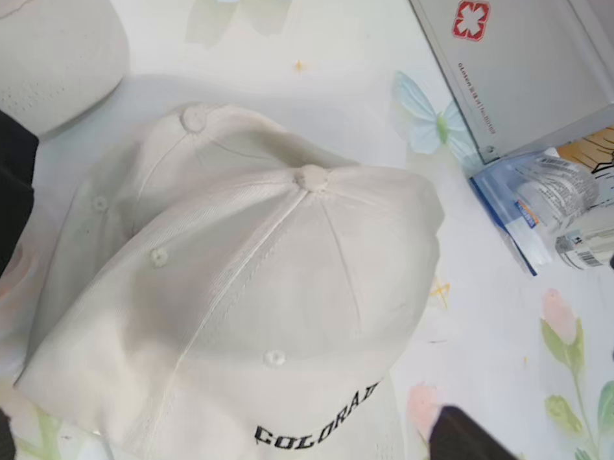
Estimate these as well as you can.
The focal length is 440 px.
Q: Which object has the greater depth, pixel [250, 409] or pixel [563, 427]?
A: Pixel [563, 427].
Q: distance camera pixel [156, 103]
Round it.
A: 30 centimeters.
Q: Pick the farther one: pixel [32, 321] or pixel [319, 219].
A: Pixel [32, 321].
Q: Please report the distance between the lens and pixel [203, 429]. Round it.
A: 20 centimeters.
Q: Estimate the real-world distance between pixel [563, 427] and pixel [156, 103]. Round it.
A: 41 centimeters.
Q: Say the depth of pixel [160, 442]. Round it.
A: 20 centimeters.
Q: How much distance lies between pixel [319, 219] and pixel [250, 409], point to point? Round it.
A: 8 centimeters.
